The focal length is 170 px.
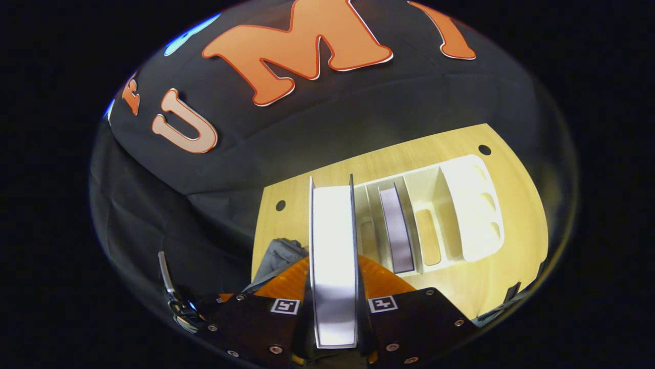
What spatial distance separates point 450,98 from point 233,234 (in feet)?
4.254

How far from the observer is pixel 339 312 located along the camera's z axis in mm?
86

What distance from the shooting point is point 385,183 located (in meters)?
0.325

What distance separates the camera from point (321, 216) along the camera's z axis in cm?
12.5

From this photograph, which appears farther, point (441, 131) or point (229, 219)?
point (229, 219)

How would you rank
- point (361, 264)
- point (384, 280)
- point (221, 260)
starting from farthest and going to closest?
point (221, 260) → point (361, 264) → point (384, 280)

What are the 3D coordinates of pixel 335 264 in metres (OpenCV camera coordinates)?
(0.005, 0.061, 0.106)

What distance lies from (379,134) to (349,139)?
0.334 feet

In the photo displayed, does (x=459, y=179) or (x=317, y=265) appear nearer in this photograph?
(x=317, y=265)

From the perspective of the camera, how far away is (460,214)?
0.236 m

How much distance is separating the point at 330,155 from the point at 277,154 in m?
0.195

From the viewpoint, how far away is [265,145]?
0.508 m

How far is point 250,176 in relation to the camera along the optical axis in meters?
0.682

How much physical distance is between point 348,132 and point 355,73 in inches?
8.86

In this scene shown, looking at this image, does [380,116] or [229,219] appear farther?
[229,219]

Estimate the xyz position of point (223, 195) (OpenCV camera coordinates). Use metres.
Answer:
(-0.593, 0.038, 0.788)

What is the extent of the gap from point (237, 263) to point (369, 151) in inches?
41.19

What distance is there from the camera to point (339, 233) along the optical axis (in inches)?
4.62

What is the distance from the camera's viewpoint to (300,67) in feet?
0.845

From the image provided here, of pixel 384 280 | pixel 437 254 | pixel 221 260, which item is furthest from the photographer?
pixel 221 260

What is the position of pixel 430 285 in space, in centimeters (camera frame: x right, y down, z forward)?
(26.0, 28.0, 29.2)

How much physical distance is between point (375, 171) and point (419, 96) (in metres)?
0.330

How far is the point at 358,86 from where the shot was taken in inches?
12.58
